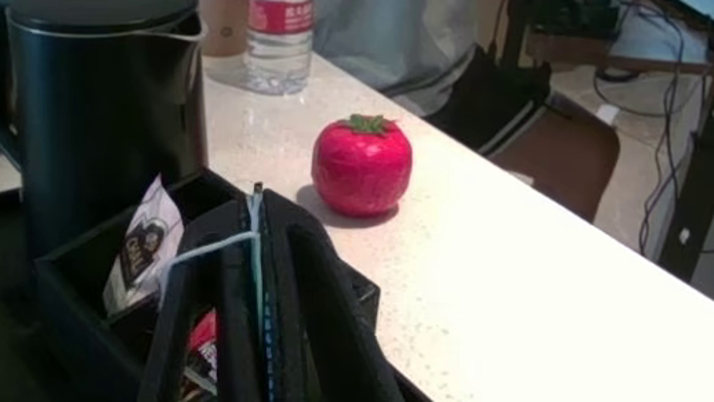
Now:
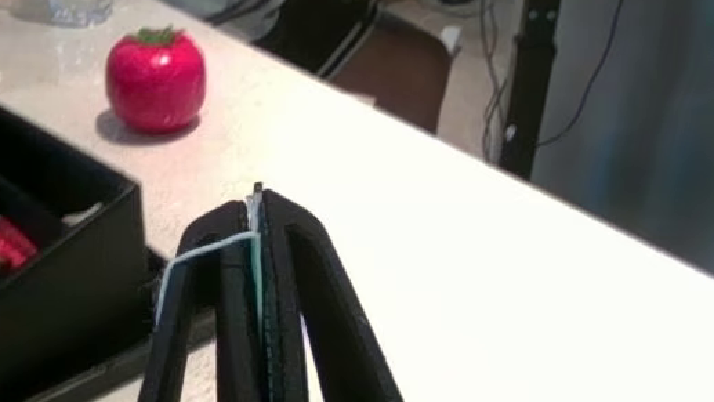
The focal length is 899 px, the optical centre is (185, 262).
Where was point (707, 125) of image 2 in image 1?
out of view
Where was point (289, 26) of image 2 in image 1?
[459, 102]
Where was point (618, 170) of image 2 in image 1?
out of view
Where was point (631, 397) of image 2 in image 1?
out of view
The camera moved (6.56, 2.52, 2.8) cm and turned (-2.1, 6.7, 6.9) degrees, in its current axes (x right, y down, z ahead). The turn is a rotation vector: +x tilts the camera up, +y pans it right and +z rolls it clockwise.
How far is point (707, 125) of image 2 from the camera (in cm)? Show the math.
Same point in image 1: out of view, so can't triangulate
Estimated depth ~ 155.8 cm
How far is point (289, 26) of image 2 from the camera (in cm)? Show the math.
Same point in image 1: (459, 102)
Lens distortion: small
With the camera's turn undone = (459, 102) rotated by (2.1, -6.7, -6.9) degrees = (327, 48)
Shift in x = 327 - 289 = 38 px
Pixels from centre = 327 - 185 = 142 px
Depth = (focal length * move right - pixels from centre * move ahead) / shift = (899 * 6.56 - 142 * 2.8) / 38 = (5897.44 - 397.6) / 38 = 5499.84 / 38 = 144.7 cm
